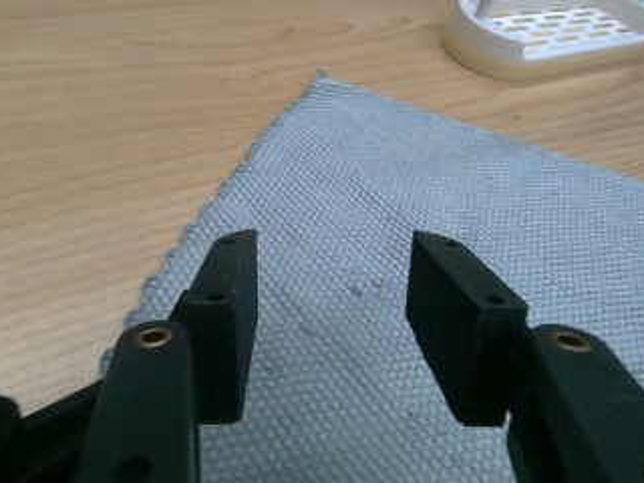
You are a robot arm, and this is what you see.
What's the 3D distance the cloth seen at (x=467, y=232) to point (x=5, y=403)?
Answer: Close to 17.7 cm.
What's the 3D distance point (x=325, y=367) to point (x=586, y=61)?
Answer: Close to 28.5 cm.
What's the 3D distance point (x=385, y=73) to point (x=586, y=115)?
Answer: Close to 12.3 cm.
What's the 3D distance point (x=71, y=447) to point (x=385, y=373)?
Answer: Close to 10.7 cm.
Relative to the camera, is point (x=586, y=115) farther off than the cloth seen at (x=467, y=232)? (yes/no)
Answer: yes
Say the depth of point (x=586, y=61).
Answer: It's about 30.2 cm away.
